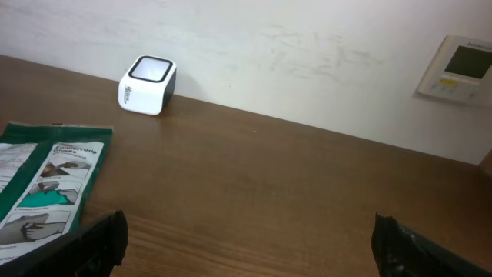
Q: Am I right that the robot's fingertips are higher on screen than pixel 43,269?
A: Yes.
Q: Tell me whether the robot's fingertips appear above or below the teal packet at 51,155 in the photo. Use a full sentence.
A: In the photo, the robot's fingertips are below the teal packet at 51,155.
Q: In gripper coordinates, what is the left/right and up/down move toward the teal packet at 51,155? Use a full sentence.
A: The alignment correction needed for the teal packet at 51,155 in gripper coordinates is 26.1 centimetres to the left and 8.9 centimetres down.
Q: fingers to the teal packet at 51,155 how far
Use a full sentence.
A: The teal packet at 51,155 is located 35.3 centimetres from the end effector's fingertips.
